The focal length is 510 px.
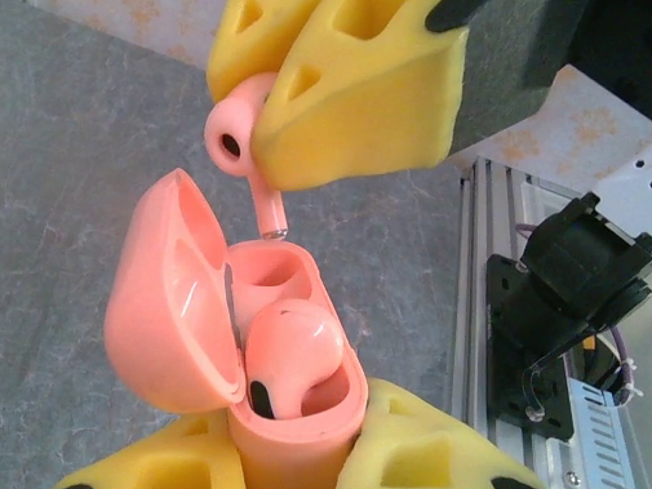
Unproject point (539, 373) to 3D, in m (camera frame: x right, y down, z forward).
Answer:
(0.183, 0.111, 0.455)

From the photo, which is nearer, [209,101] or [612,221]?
[612,221]

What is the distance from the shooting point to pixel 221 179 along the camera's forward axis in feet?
1.74

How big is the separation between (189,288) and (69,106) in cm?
56.6

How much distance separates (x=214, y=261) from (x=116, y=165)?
0.46 metres

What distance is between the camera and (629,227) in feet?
1.24

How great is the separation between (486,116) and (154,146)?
496mm

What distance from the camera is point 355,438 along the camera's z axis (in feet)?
0.24

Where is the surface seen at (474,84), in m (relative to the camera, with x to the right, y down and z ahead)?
(0.024, -0.026, 0.085)

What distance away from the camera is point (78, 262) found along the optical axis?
0.40 m

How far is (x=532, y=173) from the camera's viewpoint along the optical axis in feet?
2.40

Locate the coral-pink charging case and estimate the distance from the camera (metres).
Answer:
[293, 465], 0.071 metres

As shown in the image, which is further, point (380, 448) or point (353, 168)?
point (353, 168)

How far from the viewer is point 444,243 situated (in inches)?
22.28

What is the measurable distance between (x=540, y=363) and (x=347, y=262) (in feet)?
0.62

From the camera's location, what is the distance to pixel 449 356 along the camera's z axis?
453 millimetres

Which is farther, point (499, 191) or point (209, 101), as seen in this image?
point (499, 191)

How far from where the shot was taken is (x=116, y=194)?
0.47 metres
